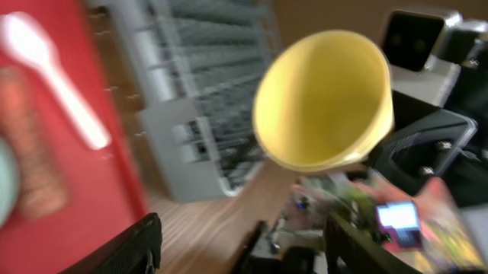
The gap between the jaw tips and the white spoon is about 30.1 cm.
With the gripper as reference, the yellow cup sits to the right.
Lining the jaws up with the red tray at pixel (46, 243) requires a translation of 19.8 cm left and 13.3 cm down.
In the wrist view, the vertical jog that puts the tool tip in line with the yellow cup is 1.6 cm up.
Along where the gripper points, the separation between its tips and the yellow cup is 8.4 cm.
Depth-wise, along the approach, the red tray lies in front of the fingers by 10.3 cm.
